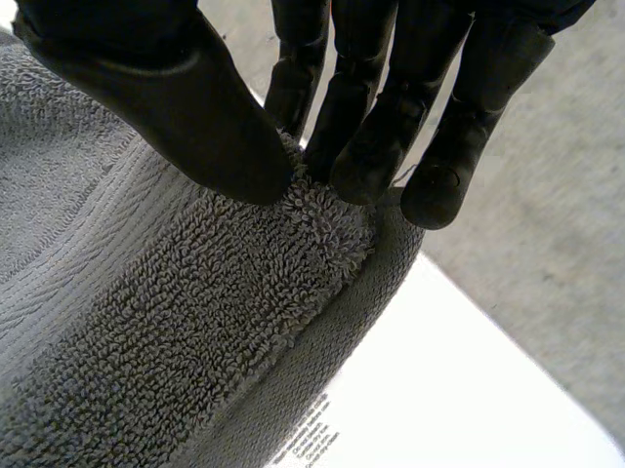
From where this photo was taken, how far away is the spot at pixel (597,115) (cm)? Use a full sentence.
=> Relative to the camera, the spot at pixel (597,115) sits at a depth of 48.6 centimetres.
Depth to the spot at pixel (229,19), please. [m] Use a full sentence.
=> The spot at pixel (229,19) is at a depth of 0.760 metres.
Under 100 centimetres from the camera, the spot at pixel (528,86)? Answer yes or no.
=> Yes
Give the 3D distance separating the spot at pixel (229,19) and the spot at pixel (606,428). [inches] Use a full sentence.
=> In the real scene, the spot at pixel (229,19) and the spot at pixel (606,428) are separated by 37.0 inches, point to point.
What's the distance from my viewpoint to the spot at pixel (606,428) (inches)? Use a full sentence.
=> The distance from the camera to the spot at pixel (606,428) is 21.4 inches.
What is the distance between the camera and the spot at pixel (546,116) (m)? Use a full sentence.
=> The spot at pixel (546,116) has a depth from the camera of 0.514 metres.
